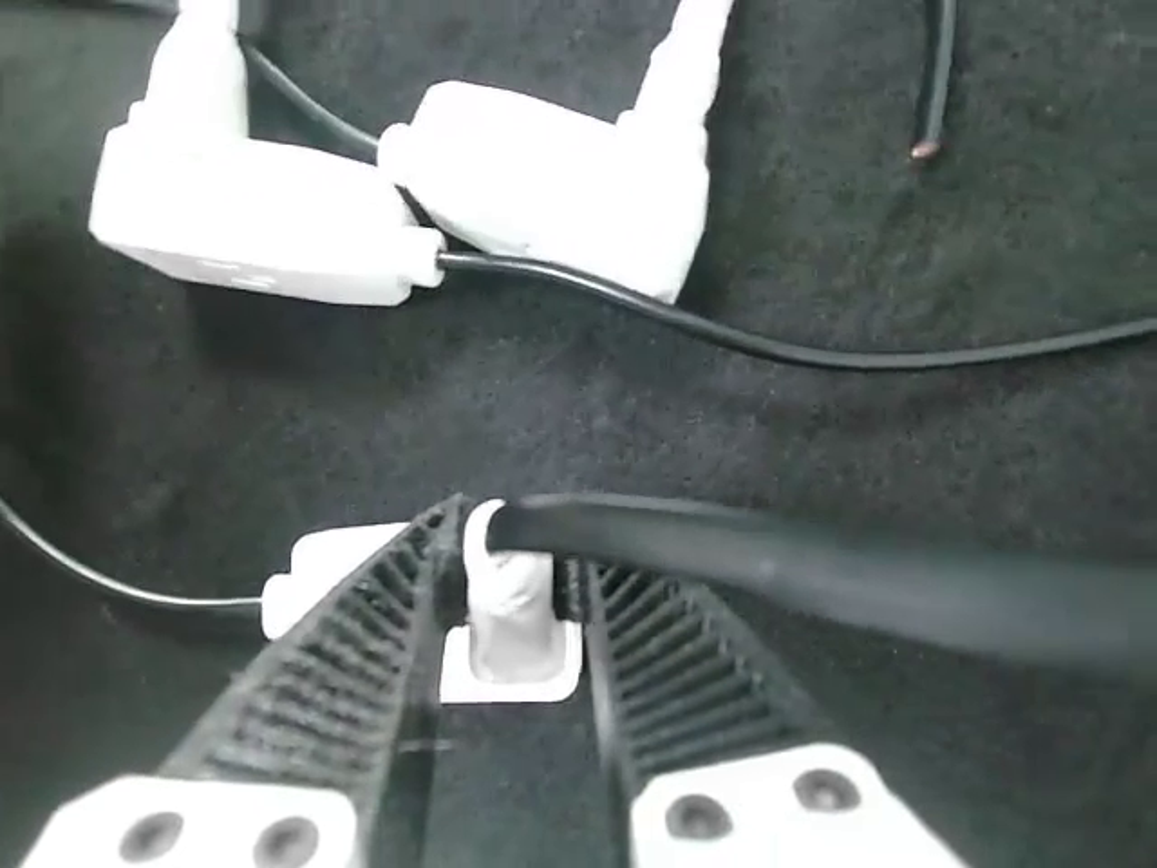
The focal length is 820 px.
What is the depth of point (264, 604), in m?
0.151
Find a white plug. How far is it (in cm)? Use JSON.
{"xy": [525, 176], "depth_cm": 13.0}
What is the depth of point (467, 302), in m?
0.154
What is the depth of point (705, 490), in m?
0.147
